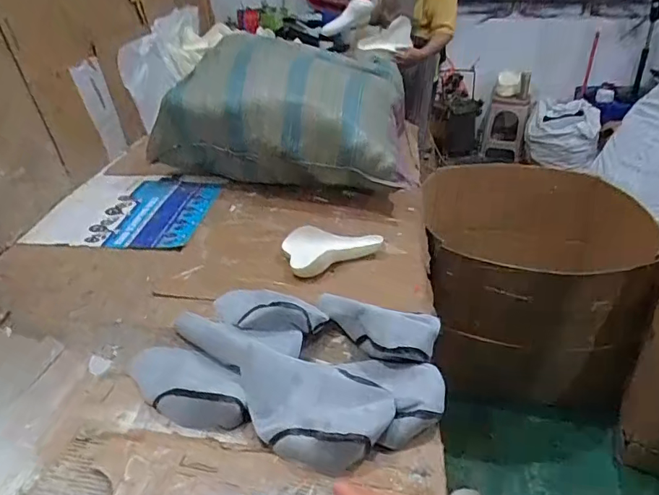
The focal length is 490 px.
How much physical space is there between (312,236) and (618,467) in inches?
47.17

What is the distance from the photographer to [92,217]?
1606mm

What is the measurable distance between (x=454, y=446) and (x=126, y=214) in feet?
4.812

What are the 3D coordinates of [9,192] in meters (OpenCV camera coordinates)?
(-1.010, -0.173, 1.544)

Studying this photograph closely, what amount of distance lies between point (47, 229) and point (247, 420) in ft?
3.529

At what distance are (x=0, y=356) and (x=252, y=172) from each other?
106.1 centimetres

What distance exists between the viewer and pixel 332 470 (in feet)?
2.300

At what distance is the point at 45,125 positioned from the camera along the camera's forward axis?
1738mm

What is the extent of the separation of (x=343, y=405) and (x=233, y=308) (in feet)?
1.308

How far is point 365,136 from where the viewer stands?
5.033 ft

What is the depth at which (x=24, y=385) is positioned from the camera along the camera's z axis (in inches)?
33.99

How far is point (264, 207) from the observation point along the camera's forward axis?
165.5cm

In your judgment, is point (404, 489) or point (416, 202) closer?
point (404, 489)

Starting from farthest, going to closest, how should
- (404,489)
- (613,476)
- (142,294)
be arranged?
1. (613,476)
2. (142,294)
3. (404,489)

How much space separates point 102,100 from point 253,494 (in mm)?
1926

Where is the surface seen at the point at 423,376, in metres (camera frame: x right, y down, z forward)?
(0.167, 0.230, 0.870)

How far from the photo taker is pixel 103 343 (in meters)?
1.068

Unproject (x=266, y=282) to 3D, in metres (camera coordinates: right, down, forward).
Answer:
(-0.163, 0.091, 1.259)

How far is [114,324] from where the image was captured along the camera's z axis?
1.123m

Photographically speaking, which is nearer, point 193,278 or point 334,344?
point 334,344

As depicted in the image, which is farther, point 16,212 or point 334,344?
point 16,212

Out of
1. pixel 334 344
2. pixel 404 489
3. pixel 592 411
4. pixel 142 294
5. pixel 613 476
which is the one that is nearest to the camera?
pixel 404 489

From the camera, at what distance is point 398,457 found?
0.747 m
